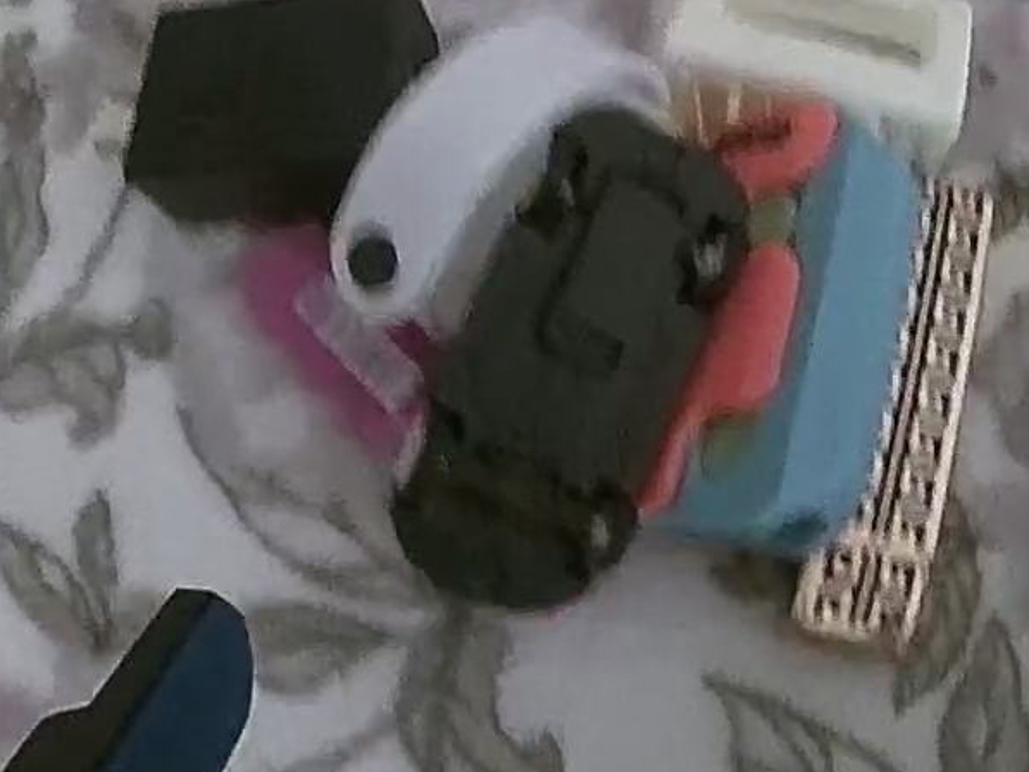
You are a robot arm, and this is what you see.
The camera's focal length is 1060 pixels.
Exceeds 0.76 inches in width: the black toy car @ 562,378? yes
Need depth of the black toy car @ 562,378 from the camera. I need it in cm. 15.2
